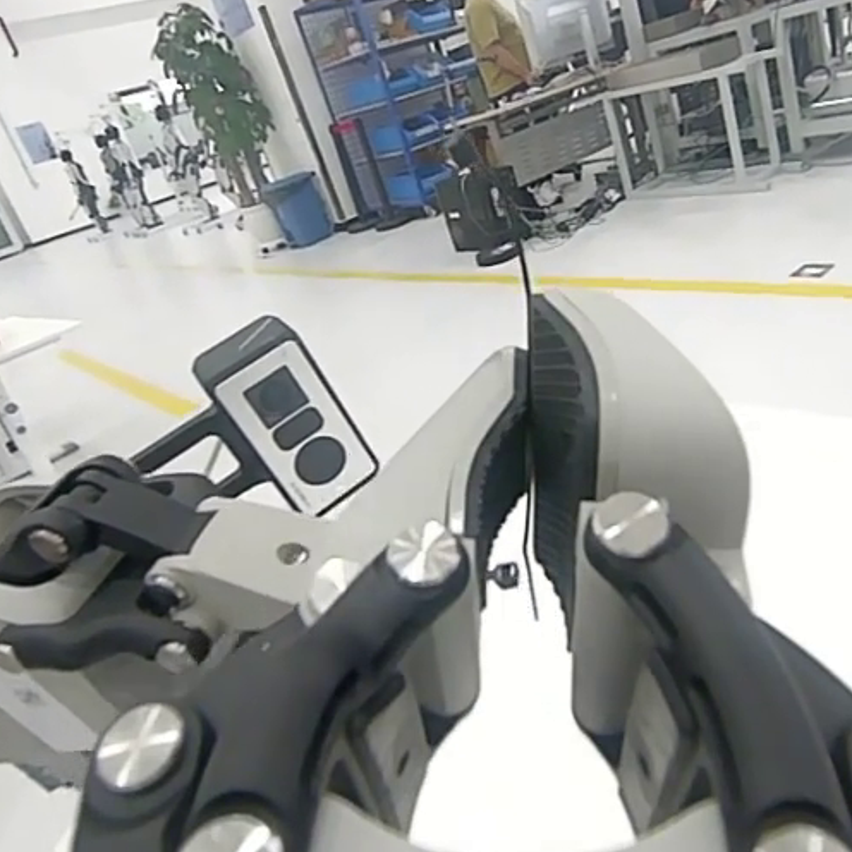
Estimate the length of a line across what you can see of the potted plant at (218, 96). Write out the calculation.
Physical size ≈ 128.3 cm
Opposite edges: (173, 11), (263, 179)
Size in pixels = sqrt((263 - 173)^2 + (179 - 11)^2) = 191 px
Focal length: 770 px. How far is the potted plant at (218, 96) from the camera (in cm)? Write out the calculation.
Depth = focal length * physical size / size in pixels = 770 * 128.3 / 191 = 517.2 cm
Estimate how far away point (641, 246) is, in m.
3.59
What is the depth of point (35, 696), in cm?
16.8
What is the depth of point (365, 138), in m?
5.19
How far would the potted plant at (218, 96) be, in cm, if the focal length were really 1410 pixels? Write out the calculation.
Depth = focal length * physical size / size in pixels = 1410 * 128.3 / 191 = 947.1 cm
